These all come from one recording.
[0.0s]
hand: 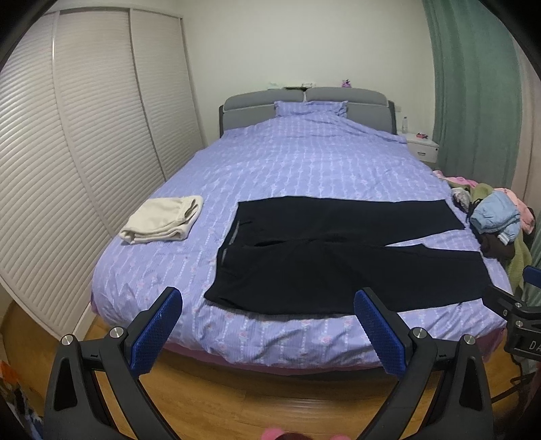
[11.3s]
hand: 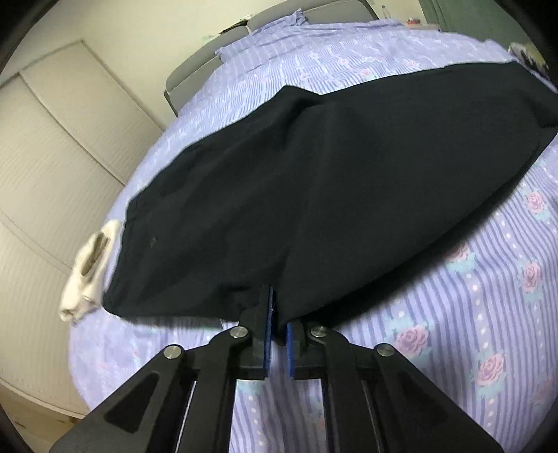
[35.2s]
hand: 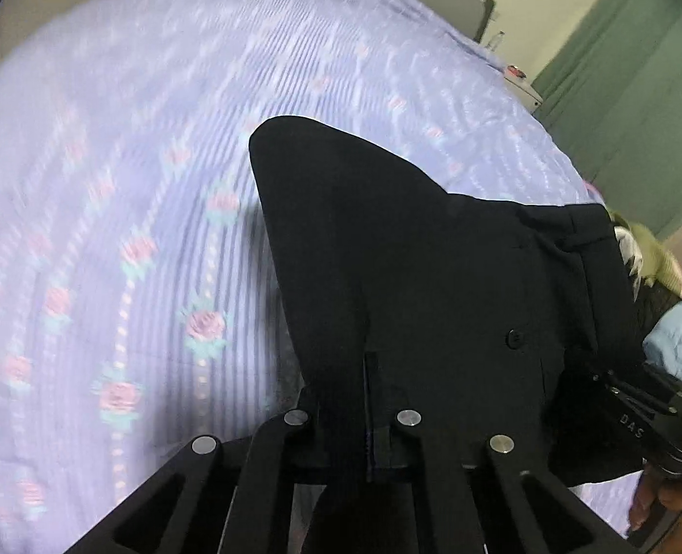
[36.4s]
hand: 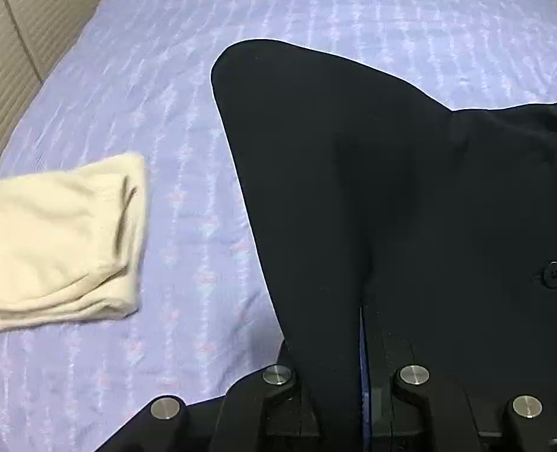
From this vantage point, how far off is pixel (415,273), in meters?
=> 0.155 m.
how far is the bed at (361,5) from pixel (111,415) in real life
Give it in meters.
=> 0.944 m.
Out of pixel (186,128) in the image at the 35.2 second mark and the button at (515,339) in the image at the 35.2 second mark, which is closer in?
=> The button at (515,339) in the image at the 35.2 second mark.
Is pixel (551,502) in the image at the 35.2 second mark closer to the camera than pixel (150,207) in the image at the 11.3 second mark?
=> Yep.
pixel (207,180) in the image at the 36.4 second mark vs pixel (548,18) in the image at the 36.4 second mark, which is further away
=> Pixel (548,18) in the image at the 36.4 second mark.
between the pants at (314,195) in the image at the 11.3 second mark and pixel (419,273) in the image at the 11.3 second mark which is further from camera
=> The pants at (314,195) in the image at the 11.3 second mark.
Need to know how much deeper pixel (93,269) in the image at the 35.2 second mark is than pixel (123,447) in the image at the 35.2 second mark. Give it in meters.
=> 0.033 m.
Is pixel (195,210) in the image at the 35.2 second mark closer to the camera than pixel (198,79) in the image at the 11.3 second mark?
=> Yep.
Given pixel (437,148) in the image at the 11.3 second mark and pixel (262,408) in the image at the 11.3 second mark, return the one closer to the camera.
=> Pixel (262,408) in the image at the 11.3 second mark.
